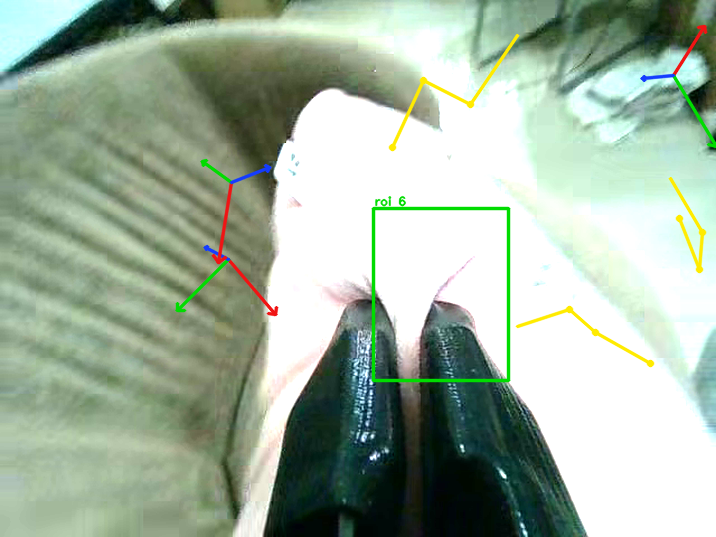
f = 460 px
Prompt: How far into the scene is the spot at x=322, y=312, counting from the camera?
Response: 11.5 cm

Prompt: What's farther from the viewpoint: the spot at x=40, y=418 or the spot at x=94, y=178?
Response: the spot at x=94, y=178

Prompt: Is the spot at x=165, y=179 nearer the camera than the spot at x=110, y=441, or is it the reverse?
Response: the spot at x=110, y=441

